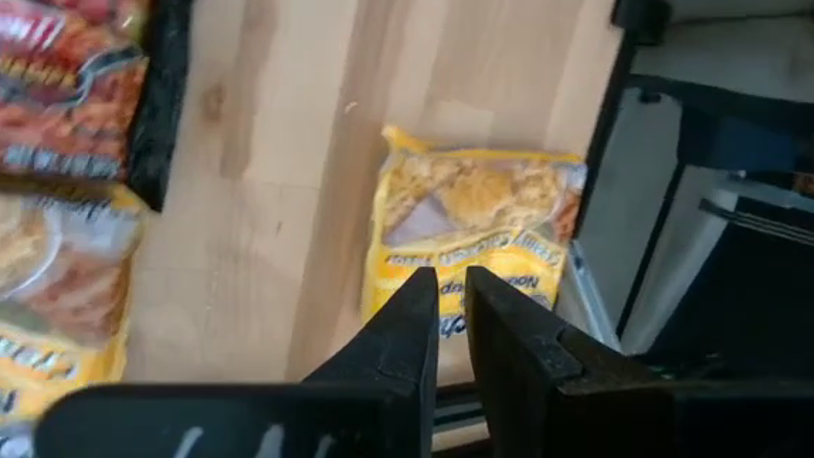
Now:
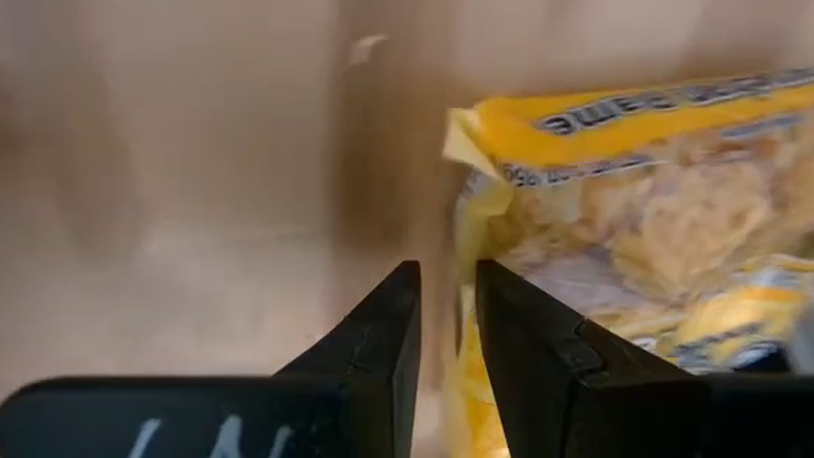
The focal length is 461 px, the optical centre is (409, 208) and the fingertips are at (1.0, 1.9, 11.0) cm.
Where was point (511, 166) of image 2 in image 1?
[404, 148]
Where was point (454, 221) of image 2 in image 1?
[376, 177]
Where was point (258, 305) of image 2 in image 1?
[283, 212]
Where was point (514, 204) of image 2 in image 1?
[402, 165]
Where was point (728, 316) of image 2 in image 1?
[513, 264]
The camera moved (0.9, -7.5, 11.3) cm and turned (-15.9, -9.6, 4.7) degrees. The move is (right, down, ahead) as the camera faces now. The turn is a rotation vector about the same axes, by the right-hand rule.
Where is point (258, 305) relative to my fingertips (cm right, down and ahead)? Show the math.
Match in image 1: (283, 212)
Lens distortion: small
With the camera's turn undone = (283, 212) rotated by (15.9, 9.6, -4.7) degrees = (356, 90)
Shift in y = 90 - 305 = -215 px
Pixels from centre = 90 - 208 = -118 px
Depth = (focal length * move down - pixels from centre * move ahead) / shift = (461 * (-7.5) - (-118) * 11.3) / (-215) = (-3457.5 - (-1333.4)) / (-215) = -2124.1 / (-215) = 9.9 cm
Right of the camera = (x - centre x) * depth / focal length = (258 - 409) * 9.9 / 461 = -3.2 cm
Down from the camera = (y - centre y) * depth / focal length = (305 - 208) * 9.9 / 461 = 2.1 cm
Offset = (right, down, depth) - fingertips = (-3.2, 2.1, 9.9) - (1.0, 1.9, 11.0) = (-4.2, 0.2, -1.1) cm
Between the fingers? maybe
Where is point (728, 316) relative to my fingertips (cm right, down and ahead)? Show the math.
Match in image 1: (513, 264)
Lens distortion: small
With the camera's turn undone = (513, 264) rotated by (15.9, 9.6, -4.7) degrees = (599, 122)
Shift in y = 122 - 316 = -194 px
Pixels from centre = 122 - 208 = -86 px
Depth = (focal length * move down - pixels from centre * move ahead) / shift = (461 * (-7.5) - (-86) * 11.3) / (-194) = (-3457.5 - (-971.8)) / (-194) = -2485.7 / (-194) = 12.8 cm
Right of the camera = (x - centre x) * depth / focal length = (728 - 409) * 12.8 / 461 = 8.9 cm
Down from the camera = (y - centre y) * depth / focal length = (316 - 208) * 12.8 / 461 = 3.0 cm
Offset = (right, down, depth) - fingertips = (8.9, 3.0, 12.8) - (1.0, 1.9, 11.0) = (7.9, 1.1, 1.8) cm
Between the fingers? no
